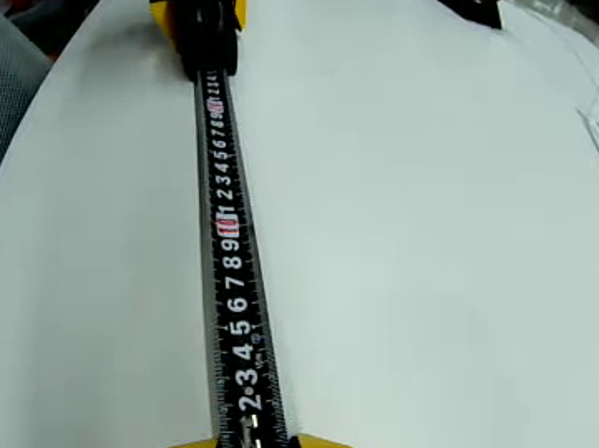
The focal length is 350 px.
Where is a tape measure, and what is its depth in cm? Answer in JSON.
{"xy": [249, 413], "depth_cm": 11.5}
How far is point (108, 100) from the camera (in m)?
0.23
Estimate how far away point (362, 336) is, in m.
0.15
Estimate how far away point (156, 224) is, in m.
0.17
